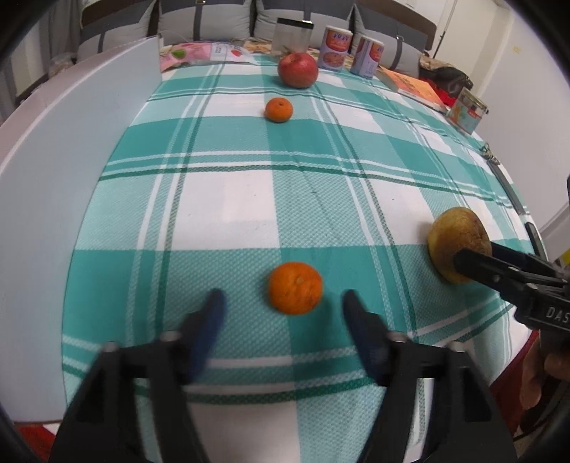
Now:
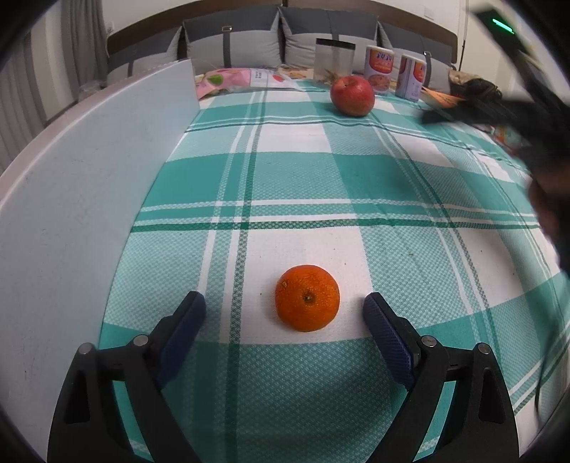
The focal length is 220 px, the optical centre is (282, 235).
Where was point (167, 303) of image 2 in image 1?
[123, 227]
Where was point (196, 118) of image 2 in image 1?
[158, 88]
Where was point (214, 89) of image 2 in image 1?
[177, 63]
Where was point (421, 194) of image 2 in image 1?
[339, 150]
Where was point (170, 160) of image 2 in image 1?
[132, 124]
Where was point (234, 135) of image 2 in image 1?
[187, 103]
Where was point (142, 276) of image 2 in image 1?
[106, 210]
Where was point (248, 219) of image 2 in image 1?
[187, 165]
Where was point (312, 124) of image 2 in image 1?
[255, 94]
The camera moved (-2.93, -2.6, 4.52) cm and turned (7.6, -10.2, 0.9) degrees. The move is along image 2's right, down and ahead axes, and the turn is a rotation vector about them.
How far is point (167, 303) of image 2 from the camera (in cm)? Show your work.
Match in image 1: (123, 227)
Lens distortion: too large to triangulate
Depth ≈ 11.5 cm
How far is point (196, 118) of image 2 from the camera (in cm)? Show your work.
Match in image 1: (158, 88)
Lens distortion: too large to triangulate
Depth ≈ 29.2 cm
